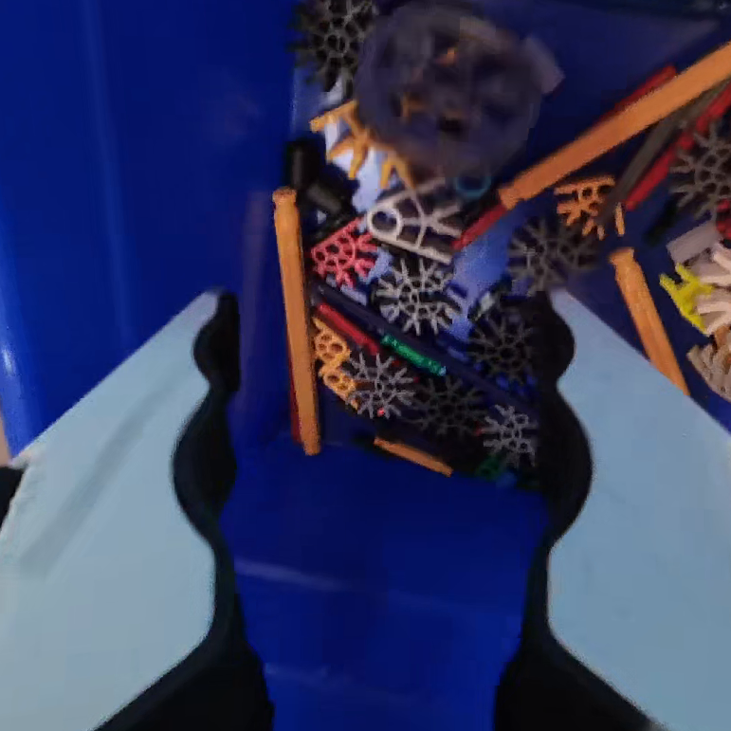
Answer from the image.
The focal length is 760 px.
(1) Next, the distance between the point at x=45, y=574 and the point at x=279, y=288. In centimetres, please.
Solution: 14 centimeters
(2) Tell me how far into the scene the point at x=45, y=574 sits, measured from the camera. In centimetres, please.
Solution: 8 centimeters
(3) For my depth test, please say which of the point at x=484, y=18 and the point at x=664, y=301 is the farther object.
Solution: the point at x=664, y=301
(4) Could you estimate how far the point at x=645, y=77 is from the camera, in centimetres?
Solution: 16 centimeters
